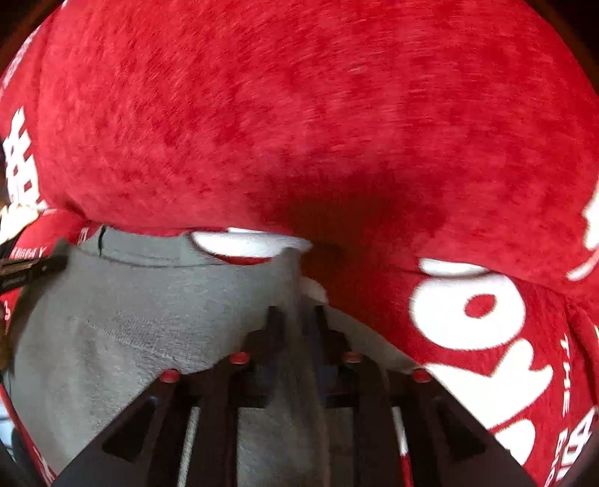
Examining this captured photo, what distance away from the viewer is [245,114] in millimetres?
85

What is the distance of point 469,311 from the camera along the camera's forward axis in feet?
0.43

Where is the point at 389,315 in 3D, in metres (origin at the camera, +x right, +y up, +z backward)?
(0.060, -0.039, -0.137)

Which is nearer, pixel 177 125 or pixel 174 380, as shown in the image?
pixel 174 380

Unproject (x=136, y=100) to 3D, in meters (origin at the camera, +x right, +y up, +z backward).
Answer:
(-0.083, 0.081, -0.079)

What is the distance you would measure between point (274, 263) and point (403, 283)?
0.09 m

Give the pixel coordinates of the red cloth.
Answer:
(300,112)

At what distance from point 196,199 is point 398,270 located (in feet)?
0.47

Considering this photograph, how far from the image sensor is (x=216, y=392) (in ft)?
0.22

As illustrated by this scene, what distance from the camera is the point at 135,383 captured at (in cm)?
11.4

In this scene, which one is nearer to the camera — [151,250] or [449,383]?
[449,383]

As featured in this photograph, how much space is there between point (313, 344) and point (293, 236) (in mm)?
82

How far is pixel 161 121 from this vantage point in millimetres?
90

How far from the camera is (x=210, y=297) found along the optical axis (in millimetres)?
144

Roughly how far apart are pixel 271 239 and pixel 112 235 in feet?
0.59

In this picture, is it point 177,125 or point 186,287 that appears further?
point 186,287

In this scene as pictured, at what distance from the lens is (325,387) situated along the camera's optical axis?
76 millimetres

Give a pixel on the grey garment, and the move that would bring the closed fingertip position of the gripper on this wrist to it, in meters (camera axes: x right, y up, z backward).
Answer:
(142, 322), offset (-0.113, -0.013, -0.008)

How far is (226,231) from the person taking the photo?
0.17 m
